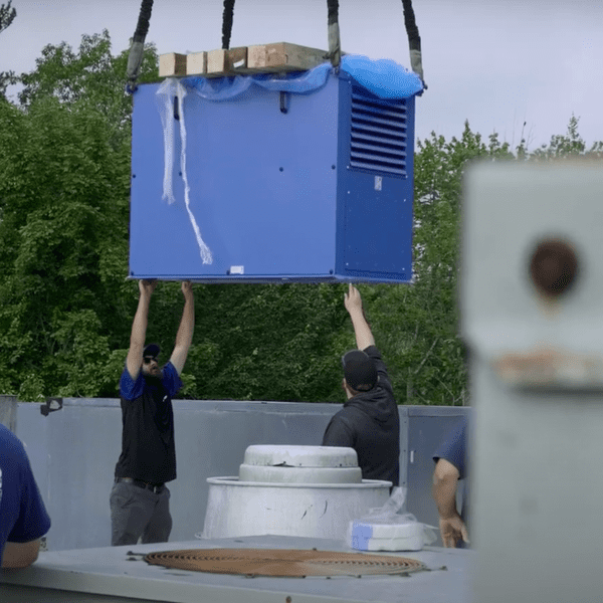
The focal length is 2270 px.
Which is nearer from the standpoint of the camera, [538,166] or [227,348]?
[538,166]

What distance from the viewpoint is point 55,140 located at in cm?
6692

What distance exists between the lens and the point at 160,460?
14273 mm

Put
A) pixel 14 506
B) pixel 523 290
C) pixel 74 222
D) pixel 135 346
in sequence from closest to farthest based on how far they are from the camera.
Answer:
pixel 523 290 < pixel 14 506 < pixel 135 346 < pixel 74 222

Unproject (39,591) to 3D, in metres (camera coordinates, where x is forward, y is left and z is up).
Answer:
(4.41, 0.51, -0.56)

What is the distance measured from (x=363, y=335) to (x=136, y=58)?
7.34ft

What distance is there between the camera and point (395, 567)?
4.96 m

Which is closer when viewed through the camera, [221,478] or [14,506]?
[14,506]

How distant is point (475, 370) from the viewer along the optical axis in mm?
1424

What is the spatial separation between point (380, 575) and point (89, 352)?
199 ft

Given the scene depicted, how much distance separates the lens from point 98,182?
66.7 m

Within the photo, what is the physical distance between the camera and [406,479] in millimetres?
17598

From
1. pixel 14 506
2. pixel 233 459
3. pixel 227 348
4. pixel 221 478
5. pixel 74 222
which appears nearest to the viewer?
pixel 14 506

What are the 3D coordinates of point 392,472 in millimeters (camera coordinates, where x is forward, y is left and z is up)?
(11676, -468, -882)

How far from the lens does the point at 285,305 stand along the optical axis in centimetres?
7739

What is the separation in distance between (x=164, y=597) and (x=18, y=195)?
212 feet

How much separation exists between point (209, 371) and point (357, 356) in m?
65.9

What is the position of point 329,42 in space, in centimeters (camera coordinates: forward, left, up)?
(937, -11, 107)

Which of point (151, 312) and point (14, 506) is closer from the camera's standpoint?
point (14, 506)

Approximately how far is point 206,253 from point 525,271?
8608 millimetres

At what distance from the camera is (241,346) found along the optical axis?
7867cm

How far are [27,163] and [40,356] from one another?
5898 mm

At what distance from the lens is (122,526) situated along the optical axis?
558 inches
